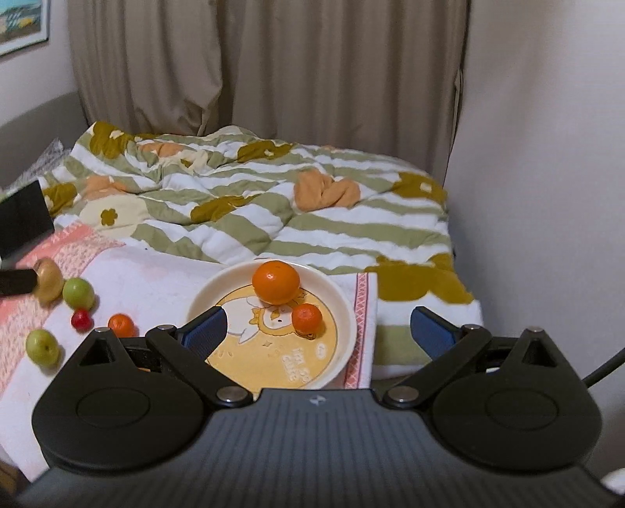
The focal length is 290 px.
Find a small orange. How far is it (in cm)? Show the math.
Pixel: (307, 318)
Edges: (307, 303), (307, 335)
Size in the image = 335 - 303 = 32 px
Real size ~ 3.7 cm
Depth = focal length * real size / size in the image = 290 * 3.7 / 32 = 33.5 cm
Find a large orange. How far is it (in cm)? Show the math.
Pixel: (274, 279)
Edges: (256, 294), (296, 270)
Size in the image = sqrt((296 - 256)**2 + (294 - 270)**2) = 47 px
Real size ~ 5.7 cm
Depth = focal length * real size / size in the image = 290 * 5.7 / 47 = 35.2 cm
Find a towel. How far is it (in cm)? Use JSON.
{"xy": [150, 286], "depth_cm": 37.7}
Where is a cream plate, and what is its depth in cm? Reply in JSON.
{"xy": [261, 351], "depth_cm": 31.3}
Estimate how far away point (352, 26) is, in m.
1.019
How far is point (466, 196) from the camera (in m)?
1.013
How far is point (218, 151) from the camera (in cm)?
114.2
